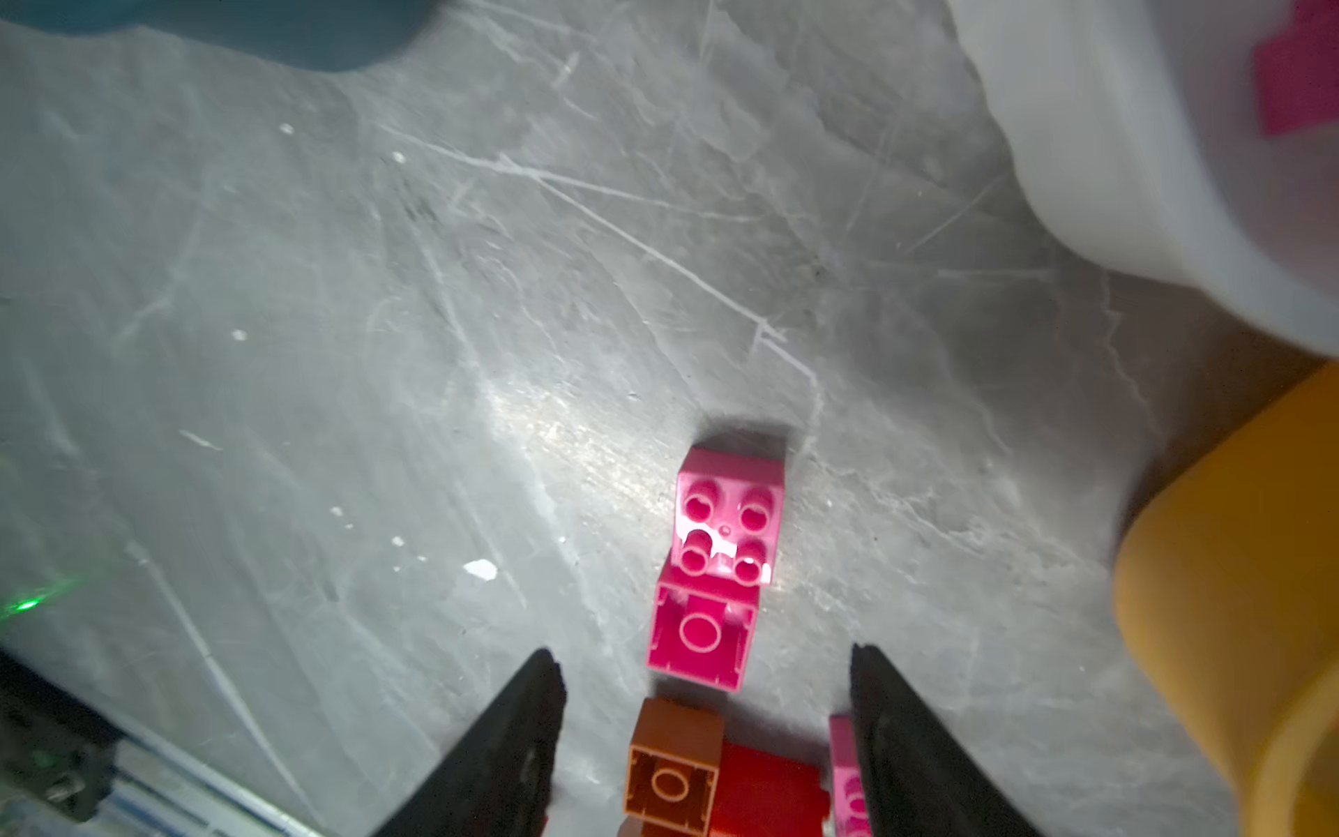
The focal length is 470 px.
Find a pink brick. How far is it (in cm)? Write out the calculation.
Pixel: (704, 620)
Endpoints: (686, 678), (715, 576)
Size in the image = sqrt((715 - 686)^2 + (678 - 576)^2) = 106 px
Physical size: about 3.5 cm
Depth = focal length * physical size / size in the image = 470 * 3.5 / 106 = 15.5 cm
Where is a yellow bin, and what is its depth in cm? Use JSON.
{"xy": [1229, 550], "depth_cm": 10.4}
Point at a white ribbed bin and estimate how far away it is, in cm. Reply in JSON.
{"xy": [1160, 184], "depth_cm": 6.6}
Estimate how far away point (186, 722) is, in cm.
23.8
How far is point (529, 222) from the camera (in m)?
0.147
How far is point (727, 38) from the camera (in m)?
0.126
